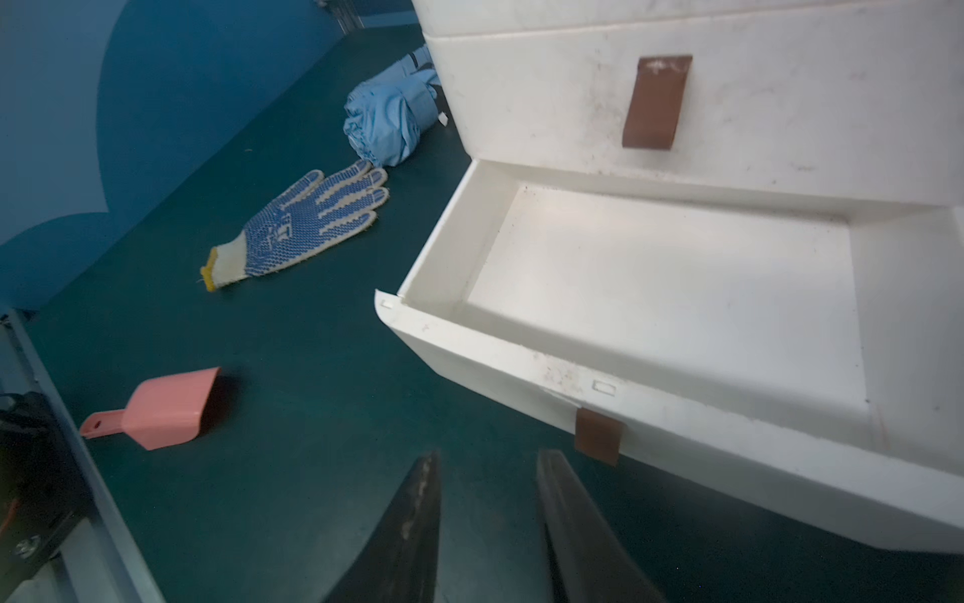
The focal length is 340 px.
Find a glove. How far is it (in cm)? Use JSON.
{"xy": [319, 212], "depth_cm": 40.4}
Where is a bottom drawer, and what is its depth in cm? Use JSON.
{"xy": [754, 323], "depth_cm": 21.1}
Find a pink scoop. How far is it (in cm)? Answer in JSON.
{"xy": [158, 419], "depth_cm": 26.8}
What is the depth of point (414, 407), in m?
0.25
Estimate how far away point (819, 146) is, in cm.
14.7
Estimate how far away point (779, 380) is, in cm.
19.2
